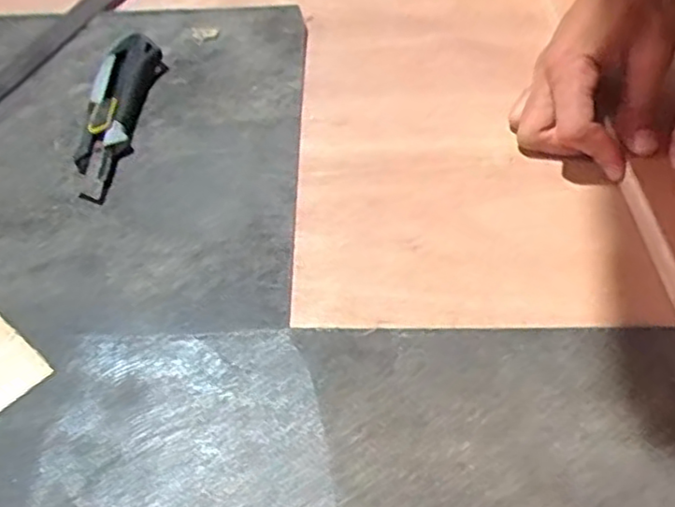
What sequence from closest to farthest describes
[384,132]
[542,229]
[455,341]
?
[455,341] → [542,229] → [384,132]

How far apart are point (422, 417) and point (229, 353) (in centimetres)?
10.2

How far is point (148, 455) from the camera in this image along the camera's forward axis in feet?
1.081

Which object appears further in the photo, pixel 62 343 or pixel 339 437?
pixel 62 343

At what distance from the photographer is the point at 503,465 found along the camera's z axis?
1.062ft

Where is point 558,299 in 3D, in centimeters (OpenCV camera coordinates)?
(12.2, 2.5, 38.8)

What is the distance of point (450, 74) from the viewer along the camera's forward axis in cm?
54.6

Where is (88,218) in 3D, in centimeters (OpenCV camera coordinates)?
(-15.7, -2.2, 44.3)

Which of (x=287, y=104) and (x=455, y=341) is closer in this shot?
(x=455, y=341)

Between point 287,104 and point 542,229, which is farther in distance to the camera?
point 287,104

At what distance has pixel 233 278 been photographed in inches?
15.88

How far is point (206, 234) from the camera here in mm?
428

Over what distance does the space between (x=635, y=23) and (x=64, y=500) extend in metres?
0.409

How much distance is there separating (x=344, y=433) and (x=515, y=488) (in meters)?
0.081

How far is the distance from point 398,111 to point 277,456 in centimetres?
28.2

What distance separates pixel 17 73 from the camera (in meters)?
0.579

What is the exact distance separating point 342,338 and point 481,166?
17.2 cm

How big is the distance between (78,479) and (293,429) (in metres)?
0.100

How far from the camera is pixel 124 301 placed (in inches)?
15.59

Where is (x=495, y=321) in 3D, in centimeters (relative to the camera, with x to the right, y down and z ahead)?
(8.5, 3.6, 37.9)

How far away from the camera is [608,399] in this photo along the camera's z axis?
0.346m

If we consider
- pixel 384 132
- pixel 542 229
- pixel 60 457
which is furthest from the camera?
pixel 384 132

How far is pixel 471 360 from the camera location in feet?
1.179
